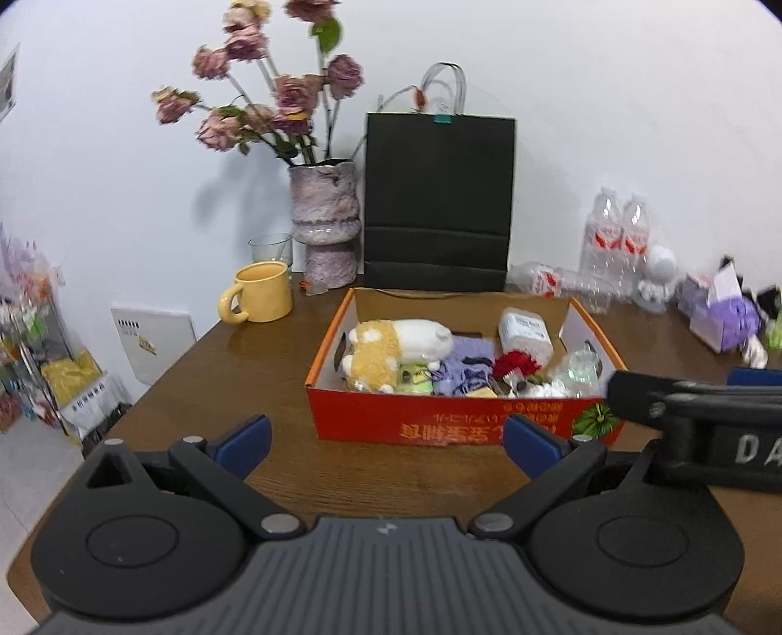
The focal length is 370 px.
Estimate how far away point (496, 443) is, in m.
0.342
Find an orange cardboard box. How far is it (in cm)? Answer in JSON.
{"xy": [346, 415], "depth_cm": 33.9}
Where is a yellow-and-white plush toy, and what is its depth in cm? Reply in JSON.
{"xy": [384, 345], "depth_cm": 40.3}
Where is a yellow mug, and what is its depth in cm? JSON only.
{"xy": [262, 287], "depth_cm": 56.2}
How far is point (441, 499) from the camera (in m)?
0.297
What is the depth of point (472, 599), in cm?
4.0
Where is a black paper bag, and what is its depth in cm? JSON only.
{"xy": [438, 197], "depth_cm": 57.9}
